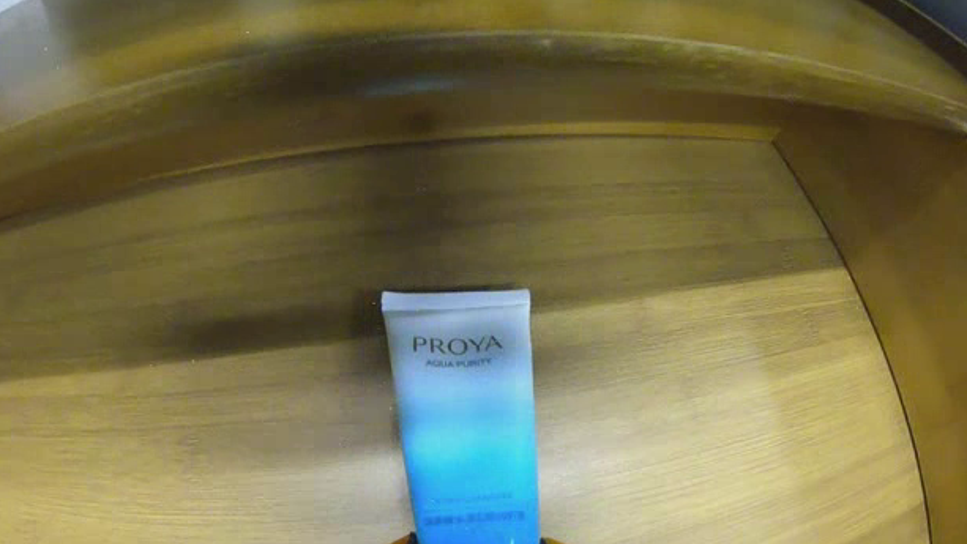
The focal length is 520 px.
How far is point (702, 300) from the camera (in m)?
0.202
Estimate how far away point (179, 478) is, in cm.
15.4
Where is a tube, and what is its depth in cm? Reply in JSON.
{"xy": [467, 450], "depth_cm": 12.4}
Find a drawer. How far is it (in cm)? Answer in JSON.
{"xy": [85, 450], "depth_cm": 15.3}
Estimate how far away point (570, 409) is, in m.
0.177
